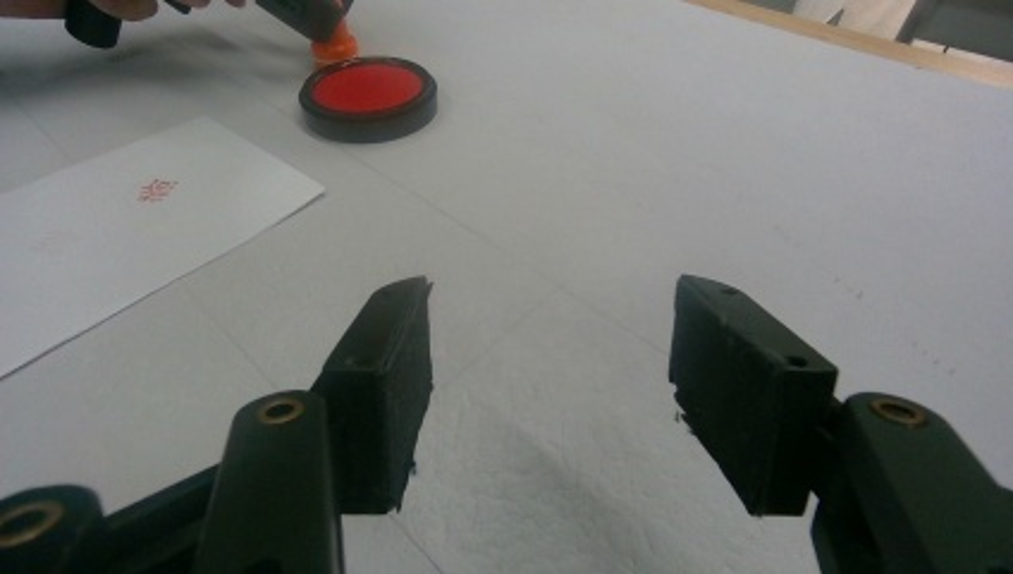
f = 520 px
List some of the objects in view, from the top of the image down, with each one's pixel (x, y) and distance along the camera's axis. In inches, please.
- red ink pad: [357, 99], 10.0 in
- white paper sheet: [80, 245], 7.8 in

